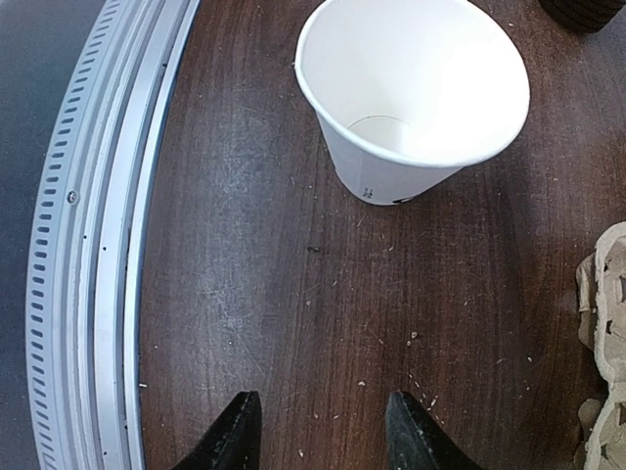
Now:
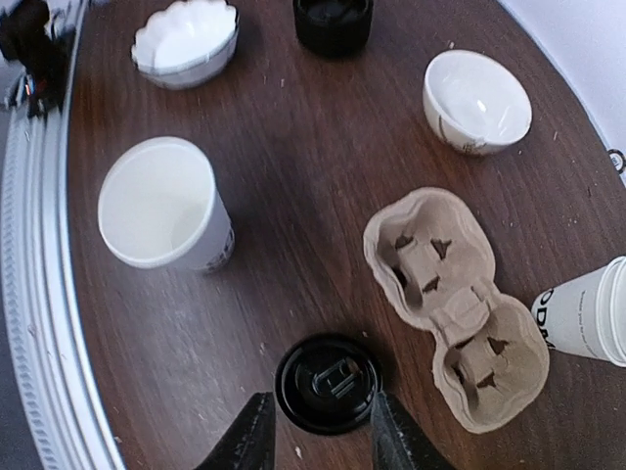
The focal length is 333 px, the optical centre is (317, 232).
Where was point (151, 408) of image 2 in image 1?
[211, 365]
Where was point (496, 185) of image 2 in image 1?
out of view
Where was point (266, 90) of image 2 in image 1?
hidden
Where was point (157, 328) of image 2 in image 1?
[268, 259]
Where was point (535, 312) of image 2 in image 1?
out of view
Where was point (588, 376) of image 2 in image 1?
out of view
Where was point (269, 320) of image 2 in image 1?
[435, 304]
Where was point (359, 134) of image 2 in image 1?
[582, 124]
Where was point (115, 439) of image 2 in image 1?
[140, 384]
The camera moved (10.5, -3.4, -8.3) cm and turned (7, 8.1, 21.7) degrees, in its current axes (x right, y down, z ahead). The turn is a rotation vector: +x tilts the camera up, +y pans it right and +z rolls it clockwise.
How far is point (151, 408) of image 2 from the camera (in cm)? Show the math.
Match in image 1: (211, 365)
Lens distortion: too large to triangulate
Estimated depth ≈ 25.8 cm
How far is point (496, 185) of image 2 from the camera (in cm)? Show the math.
Match in image 1: out of view, so can't triangulate
Estimated depth ≈ 32.1 cm
